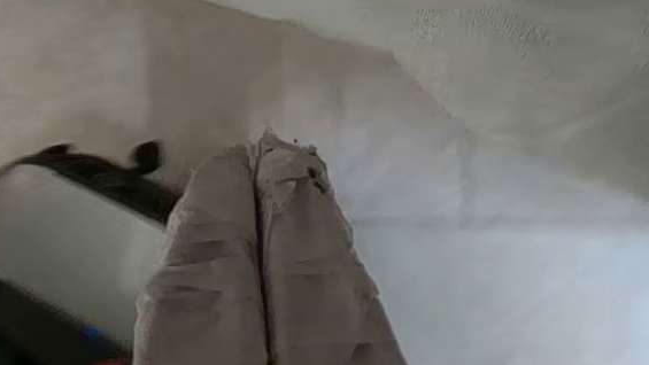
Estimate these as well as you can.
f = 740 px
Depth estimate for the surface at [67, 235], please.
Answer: 50.0 cm
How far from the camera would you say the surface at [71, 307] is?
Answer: 50.7 cm
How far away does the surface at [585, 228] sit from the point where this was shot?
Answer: 61.9 cm
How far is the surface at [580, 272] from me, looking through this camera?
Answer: 62.4 cm
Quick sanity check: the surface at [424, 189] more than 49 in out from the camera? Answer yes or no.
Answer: No
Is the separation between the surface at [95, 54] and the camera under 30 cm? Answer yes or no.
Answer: No
